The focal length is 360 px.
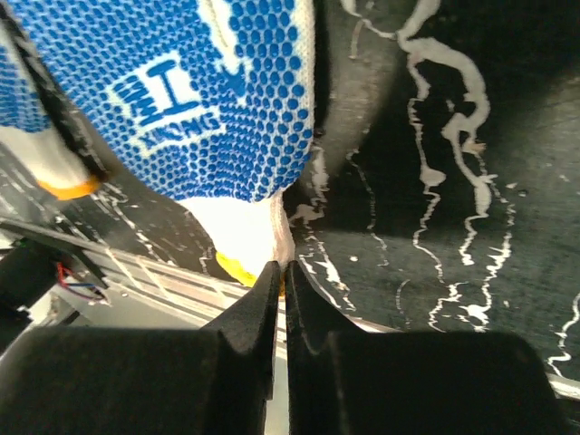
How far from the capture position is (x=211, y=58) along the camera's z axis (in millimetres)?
110

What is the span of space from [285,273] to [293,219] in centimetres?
2.8

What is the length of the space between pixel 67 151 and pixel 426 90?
0.673 feet

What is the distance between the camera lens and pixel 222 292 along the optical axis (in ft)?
0.878

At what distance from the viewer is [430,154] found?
0.344 feet

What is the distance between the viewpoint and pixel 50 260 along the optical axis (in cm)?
42.3

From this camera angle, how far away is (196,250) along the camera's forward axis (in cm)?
23.5

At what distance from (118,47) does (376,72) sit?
88 millimetres

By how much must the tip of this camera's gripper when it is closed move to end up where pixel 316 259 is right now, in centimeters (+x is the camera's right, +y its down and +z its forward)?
(1.5, -0.1, 2.5)

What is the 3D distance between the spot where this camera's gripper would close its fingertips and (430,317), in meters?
0.073

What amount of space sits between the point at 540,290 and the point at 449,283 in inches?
1.18

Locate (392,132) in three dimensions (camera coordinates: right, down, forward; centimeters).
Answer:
(3.0, -2.6, 10.6)

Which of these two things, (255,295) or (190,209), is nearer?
(255,295)

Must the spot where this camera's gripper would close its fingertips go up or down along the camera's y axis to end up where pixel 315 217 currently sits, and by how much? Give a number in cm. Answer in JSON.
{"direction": "up", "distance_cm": 2.1}

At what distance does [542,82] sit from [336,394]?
8.5 centimetres

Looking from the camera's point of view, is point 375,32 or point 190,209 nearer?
point 375,32

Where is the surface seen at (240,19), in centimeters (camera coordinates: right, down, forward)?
(-1.4, -5.5, 9.7)

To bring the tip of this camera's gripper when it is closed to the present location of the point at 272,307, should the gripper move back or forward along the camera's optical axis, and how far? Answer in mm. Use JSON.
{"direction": "back", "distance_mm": 53}

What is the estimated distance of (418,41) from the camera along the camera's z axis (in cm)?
8.5

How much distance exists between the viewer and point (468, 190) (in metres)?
0.107

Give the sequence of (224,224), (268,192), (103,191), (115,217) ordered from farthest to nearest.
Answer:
(115,217) > (103,191) > (224,224) > (268,192)

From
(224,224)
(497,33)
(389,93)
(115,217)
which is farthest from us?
(115,217)

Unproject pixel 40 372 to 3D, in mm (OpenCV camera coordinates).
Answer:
(-22, 13, 30)

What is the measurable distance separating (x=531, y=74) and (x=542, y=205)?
3.9 centimetres

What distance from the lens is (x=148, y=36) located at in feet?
0.377

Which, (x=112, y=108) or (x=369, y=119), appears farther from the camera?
(x=112, y=108)

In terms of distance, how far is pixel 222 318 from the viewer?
3.39 inches
